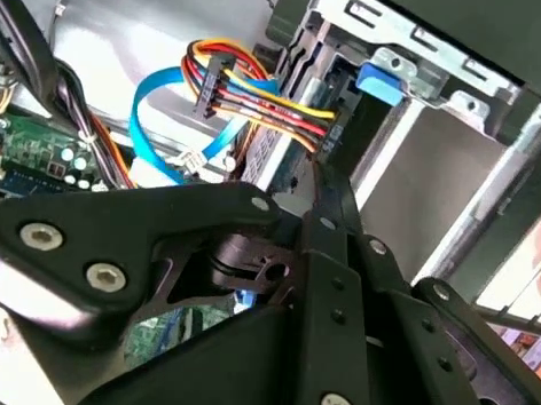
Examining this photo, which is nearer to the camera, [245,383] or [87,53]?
[245,383]

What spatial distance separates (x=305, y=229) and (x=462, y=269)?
102mm

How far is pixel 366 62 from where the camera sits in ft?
0.532

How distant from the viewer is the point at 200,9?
297 mm

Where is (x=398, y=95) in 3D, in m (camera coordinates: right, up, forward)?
(0.046, 0.038, 0.162)

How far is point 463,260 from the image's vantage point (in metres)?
0.184

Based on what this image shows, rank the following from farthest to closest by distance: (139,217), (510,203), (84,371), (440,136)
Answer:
(440,136) → (510,203) → (139,217) → (84,371)

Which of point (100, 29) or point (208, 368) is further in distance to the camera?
point (100, 29)

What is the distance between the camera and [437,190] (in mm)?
242

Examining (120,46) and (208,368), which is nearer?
(208,368)

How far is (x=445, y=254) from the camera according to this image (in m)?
0.189

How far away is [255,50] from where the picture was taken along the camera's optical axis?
29.6cm

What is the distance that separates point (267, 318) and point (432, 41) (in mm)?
111

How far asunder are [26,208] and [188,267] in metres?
0.042

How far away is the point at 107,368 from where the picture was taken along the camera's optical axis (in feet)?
0.235

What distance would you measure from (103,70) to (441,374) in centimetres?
29.5

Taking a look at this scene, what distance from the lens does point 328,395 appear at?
0.066m

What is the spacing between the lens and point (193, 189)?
10.7 centimetres

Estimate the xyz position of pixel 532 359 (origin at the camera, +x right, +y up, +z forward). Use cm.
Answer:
(27.4, -16.5, 45.3)

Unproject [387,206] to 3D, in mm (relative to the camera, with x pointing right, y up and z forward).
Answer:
(76, -3, 292)

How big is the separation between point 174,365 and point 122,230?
28 millimetres

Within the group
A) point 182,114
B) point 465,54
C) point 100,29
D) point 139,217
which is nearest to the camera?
point 139,217

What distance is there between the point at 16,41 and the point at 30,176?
151 mm
